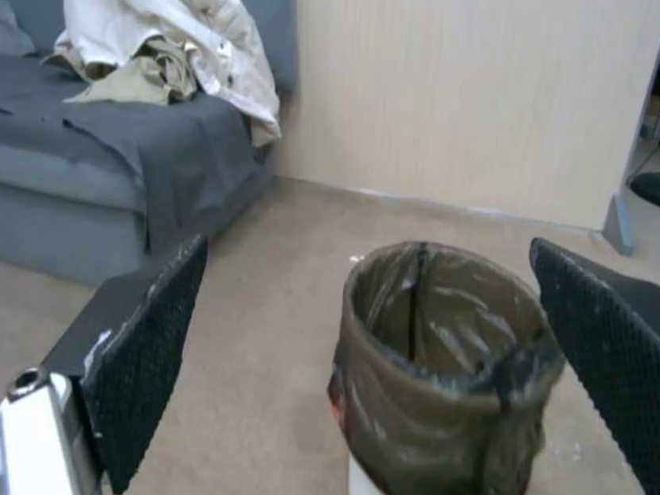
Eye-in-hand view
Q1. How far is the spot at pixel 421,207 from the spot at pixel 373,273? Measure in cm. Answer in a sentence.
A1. The Euclidean distance from the spot at pixel 421,207 to the spot at pixel 373,273 measures 89.8 cm.

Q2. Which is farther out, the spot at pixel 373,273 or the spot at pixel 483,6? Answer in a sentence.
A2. Measured from the camera, the farther of the spot at pixel 373,273 and the spot at pixel 483,6 is the spot at pixel 483,6.

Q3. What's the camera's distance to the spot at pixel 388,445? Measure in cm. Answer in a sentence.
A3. From the viewpoint of this photo, the spot at pixel 388,445 is 39.1 cm away.

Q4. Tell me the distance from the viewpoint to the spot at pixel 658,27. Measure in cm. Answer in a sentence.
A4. Looking through the camera, the spot at pixel 658,27 is about 113.0 cm away.

